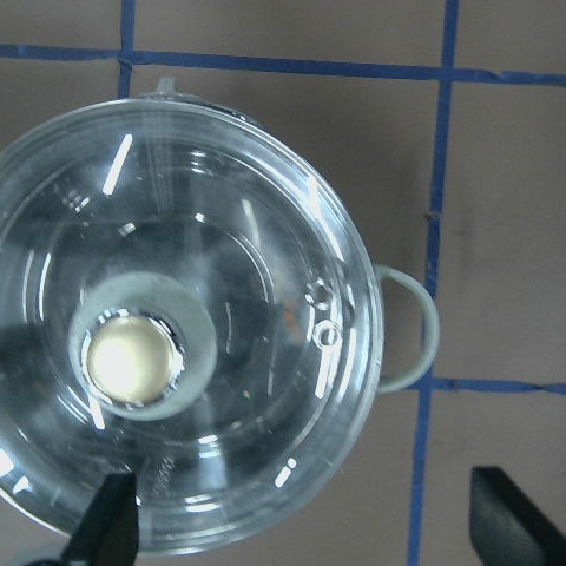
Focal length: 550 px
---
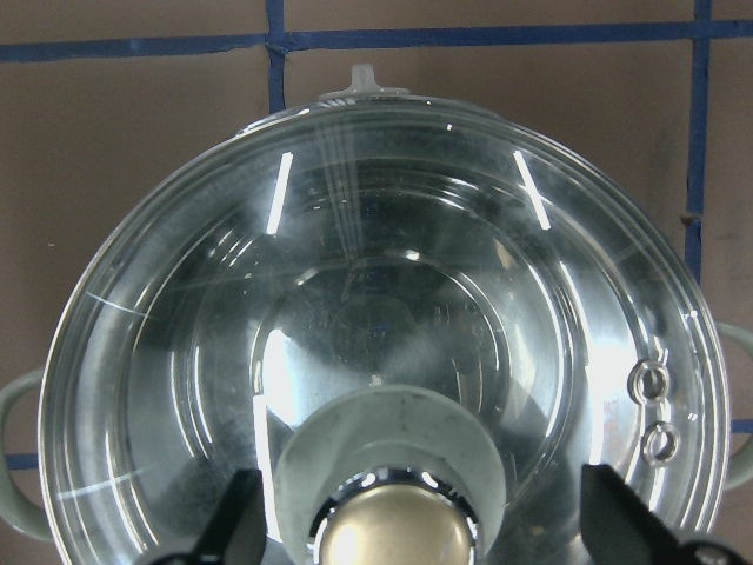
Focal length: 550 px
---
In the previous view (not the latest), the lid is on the left.
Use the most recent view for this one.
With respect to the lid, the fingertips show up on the left side of the frame.
